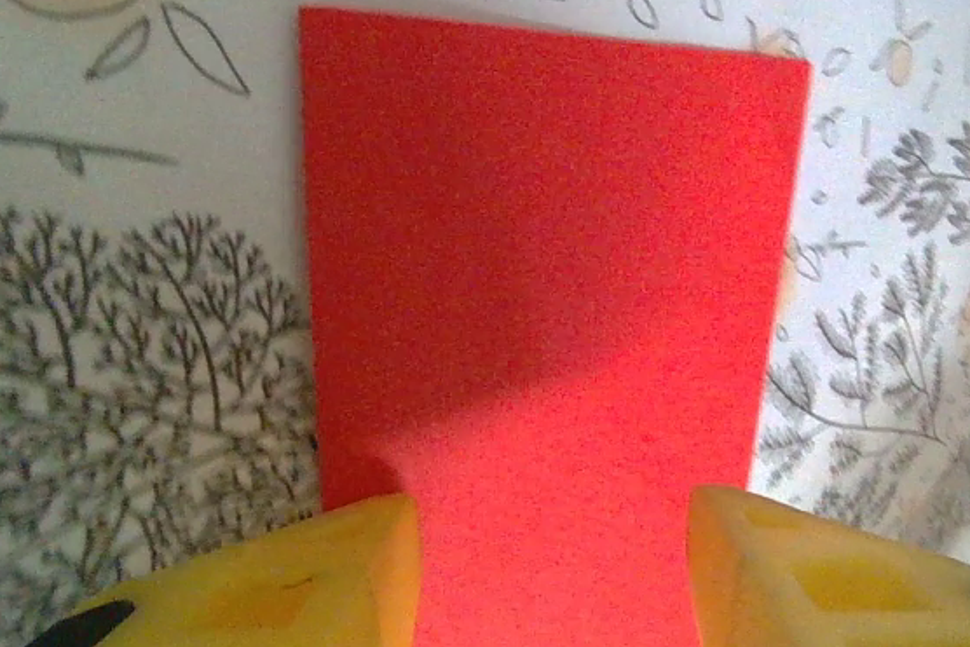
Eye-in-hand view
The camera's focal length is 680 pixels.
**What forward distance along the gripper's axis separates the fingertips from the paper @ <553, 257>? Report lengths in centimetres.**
2.2 cm forward.

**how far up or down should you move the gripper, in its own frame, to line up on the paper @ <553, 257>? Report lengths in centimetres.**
3.0 cm up.

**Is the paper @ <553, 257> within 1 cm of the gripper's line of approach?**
No.

